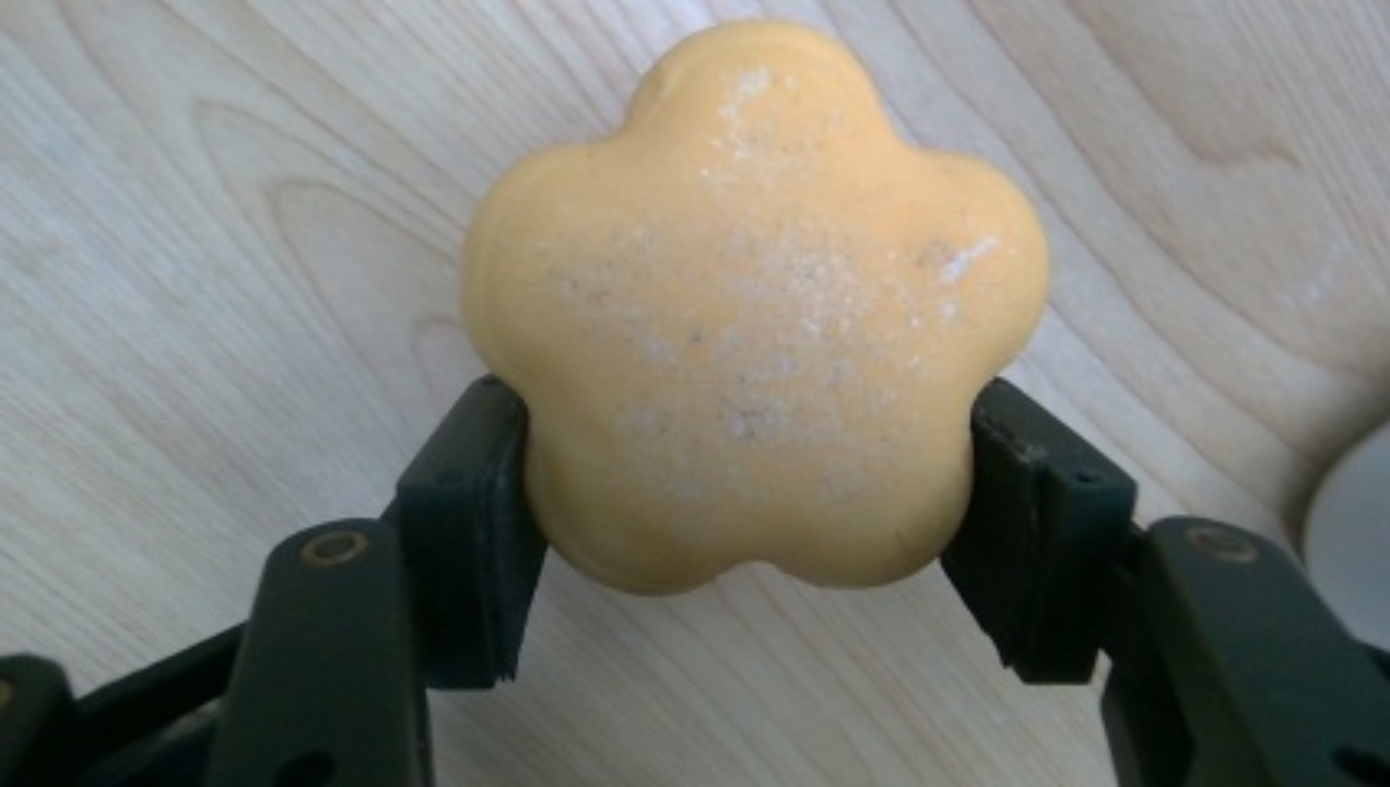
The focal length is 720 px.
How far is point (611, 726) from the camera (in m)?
0.135
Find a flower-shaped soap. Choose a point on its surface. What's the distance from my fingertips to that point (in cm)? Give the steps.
Where the fingertips would meet: pixel (750, 434), depth: about 11.2 cm
Flower-shaped soap: pixel (755, 277), depth: about 6.9 cm
Forward = object depth - fingertip depth = 6.9 - 11.2 = -4.3 cm
Right of the fingertips: about -0.3 cm
Down from the fingertips: about -1.8 cm
Distance = sqrt(forward^2 + right^2 + down^2) = sqrt((-4.3)^2 + (-0.3)^2 + (-1.8)^2) = 4.7 cm
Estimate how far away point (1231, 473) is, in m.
0.133
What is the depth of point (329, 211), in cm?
11.2
